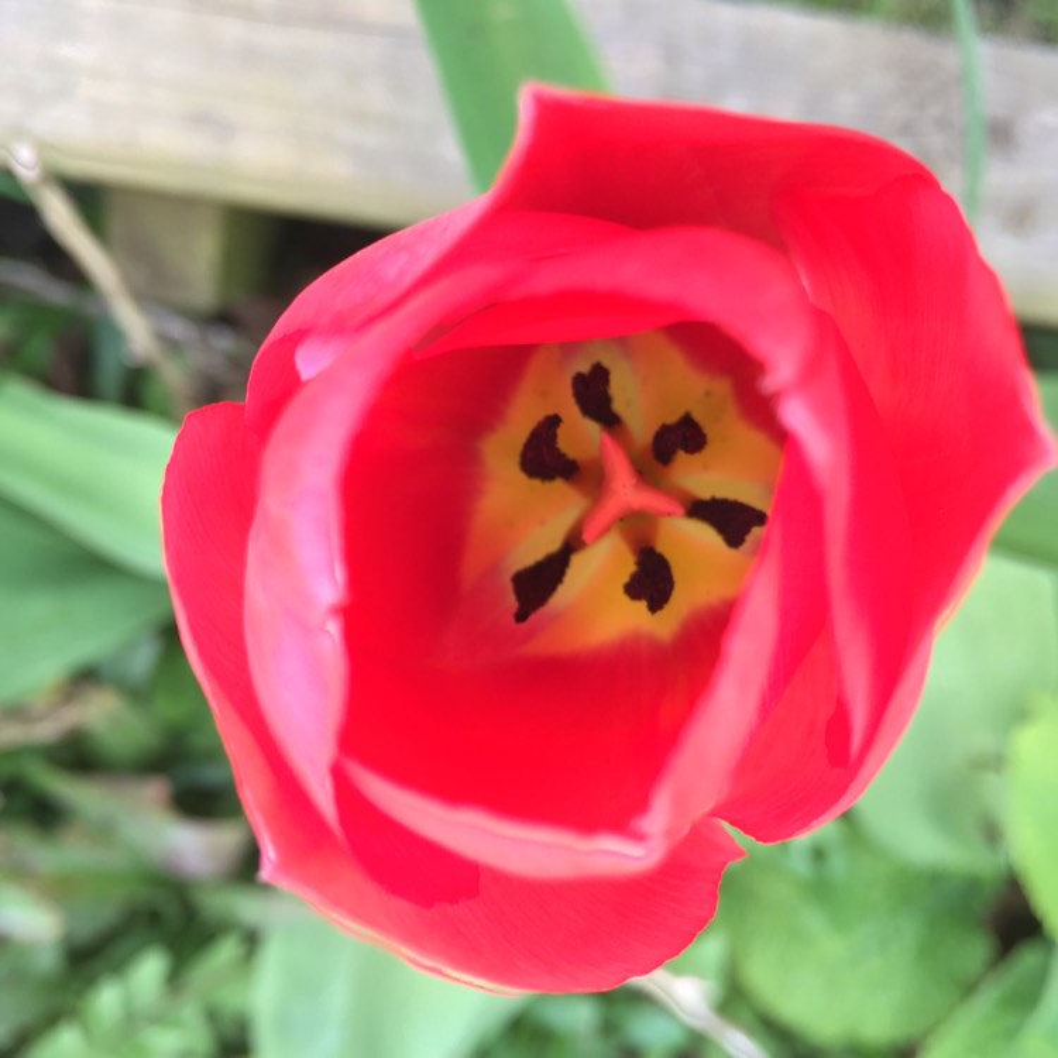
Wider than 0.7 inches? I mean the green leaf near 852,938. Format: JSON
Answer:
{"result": true}
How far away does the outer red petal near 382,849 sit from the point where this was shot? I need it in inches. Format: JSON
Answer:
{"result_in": 5.0}
